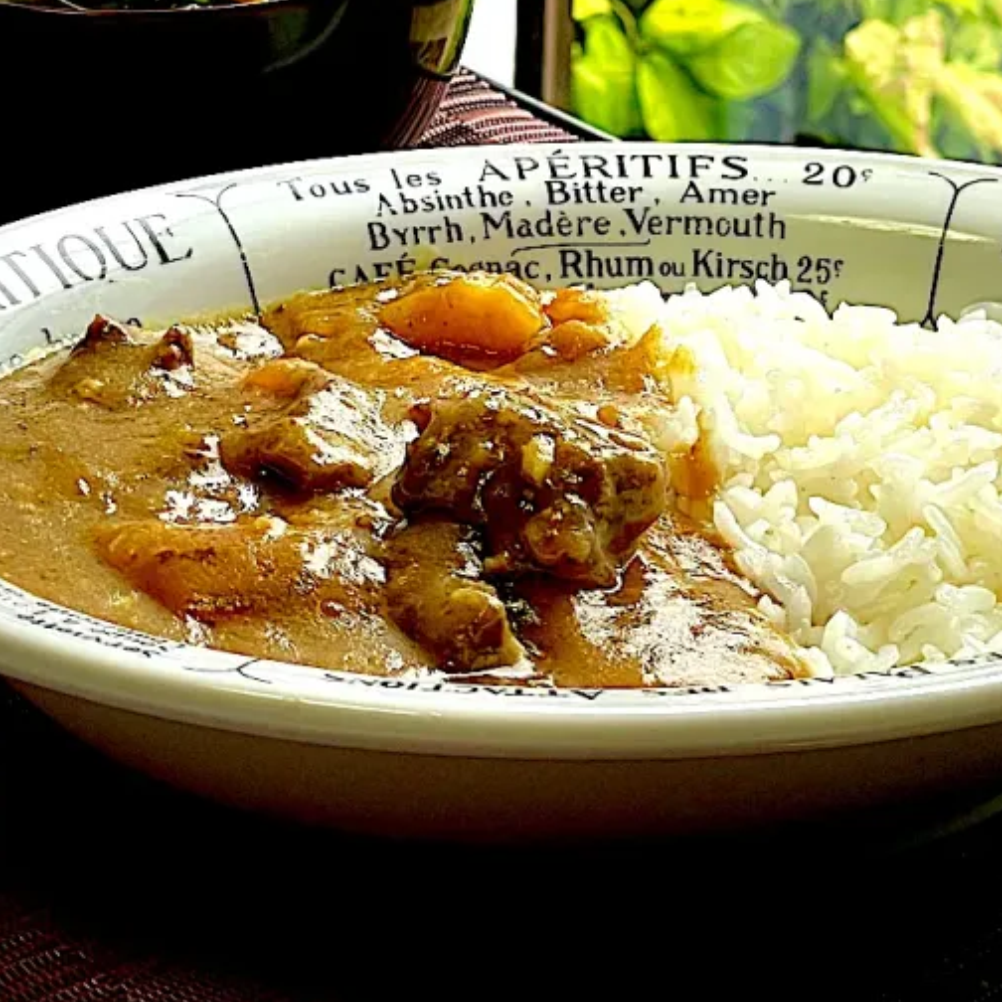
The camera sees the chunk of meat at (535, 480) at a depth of 551 mm.
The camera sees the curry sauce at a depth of 567 mm.
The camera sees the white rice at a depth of 588 mm.
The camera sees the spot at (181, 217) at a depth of 636 mm.
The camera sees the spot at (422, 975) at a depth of 524 mm.
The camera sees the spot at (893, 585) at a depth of 571 mm.
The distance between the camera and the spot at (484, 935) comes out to 531 mm.
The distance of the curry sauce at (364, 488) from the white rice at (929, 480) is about 83 mm.
